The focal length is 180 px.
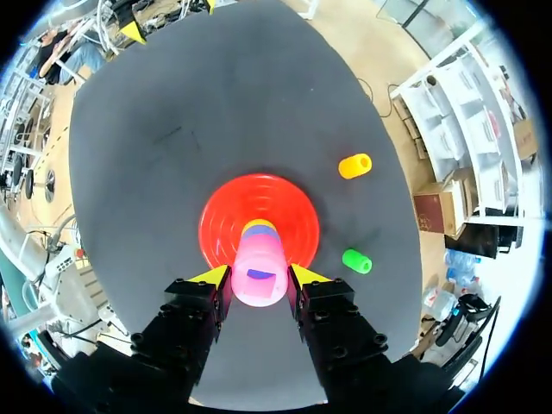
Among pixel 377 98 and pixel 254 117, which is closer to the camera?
pixel 254 117

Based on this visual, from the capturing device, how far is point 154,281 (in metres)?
0.254

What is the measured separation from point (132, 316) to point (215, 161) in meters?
0.374

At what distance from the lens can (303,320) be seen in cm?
7.4

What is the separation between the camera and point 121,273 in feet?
0.824

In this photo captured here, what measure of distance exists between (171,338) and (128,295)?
342mm

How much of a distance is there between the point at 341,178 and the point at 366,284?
195 mm

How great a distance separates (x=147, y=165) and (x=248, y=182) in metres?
0.177

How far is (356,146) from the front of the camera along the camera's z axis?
0.867ft

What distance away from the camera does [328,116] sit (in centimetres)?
26.2

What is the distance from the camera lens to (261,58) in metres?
0.257

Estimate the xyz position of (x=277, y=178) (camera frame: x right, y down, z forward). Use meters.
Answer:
(0.015, -0.029, 0.233)

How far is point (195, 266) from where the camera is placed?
0.841ft

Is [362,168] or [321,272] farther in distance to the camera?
[321,272]

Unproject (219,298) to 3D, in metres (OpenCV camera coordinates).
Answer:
(-0.025, 0.052, 0.085)

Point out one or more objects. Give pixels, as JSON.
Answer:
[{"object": "pink cylinder", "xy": [258, 272]}]

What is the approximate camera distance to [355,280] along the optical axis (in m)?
0.267
